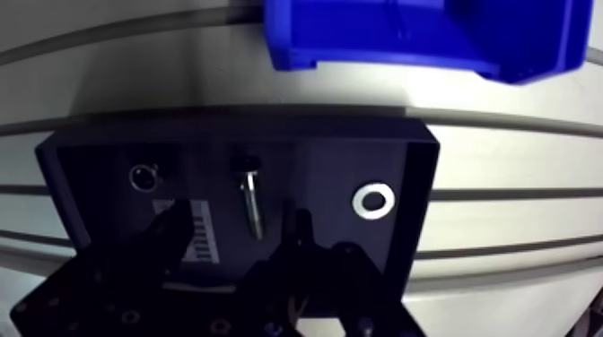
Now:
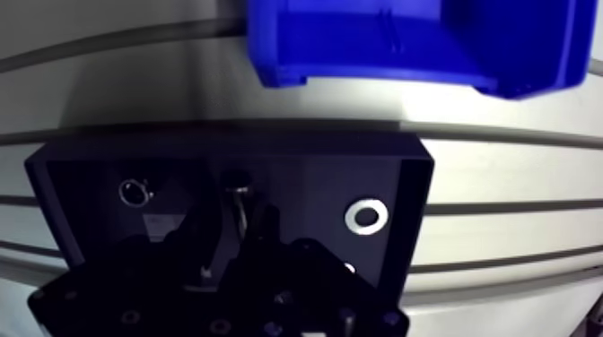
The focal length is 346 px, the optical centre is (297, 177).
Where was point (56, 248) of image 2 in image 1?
[67, 237]
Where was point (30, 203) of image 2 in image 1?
[39, 191]
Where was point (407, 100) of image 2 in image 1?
[412, 87]
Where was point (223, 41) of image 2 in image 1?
[235, 28]
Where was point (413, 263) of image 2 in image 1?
[418, 249]
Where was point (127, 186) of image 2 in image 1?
[138, 172]
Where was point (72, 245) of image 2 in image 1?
[82, 234]
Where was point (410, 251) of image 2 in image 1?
[416, 237]
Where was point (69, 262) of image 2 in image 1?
[78, 251]
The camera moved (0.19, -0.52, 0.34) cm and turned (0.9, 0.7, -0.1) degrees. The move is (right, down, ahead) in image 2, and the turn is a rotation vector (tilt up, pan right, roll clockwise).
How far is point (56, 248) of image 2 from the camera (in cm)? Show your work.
In image 1: (67, 237)
Lens distortion: too large to triangulate
Depth ≈ 21.9 cm
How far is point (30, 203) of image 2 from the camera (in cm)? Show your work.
In image 1: (39, 191)
Lens distortion: too large to triangulate
Depth ≈ 19.9 cm
